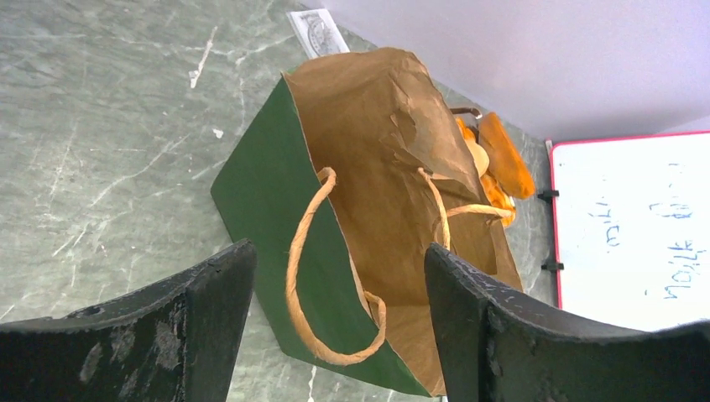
- What is the depth value of pixel [321, 49] (cm)?
- 57.2 centimeters
- From the viewpoint of this shot, is the paper bag at [267, 193] under 72 centimeters away? Answer yes or no.
- yes
- At what distance from the camera does pixel [395, 80] appear (cm)?
- 32.4 centimeters
- Please determine whether pixel [176, 217] is closer to the camera than pixel [389, 101]. Answer yes or no.
- no
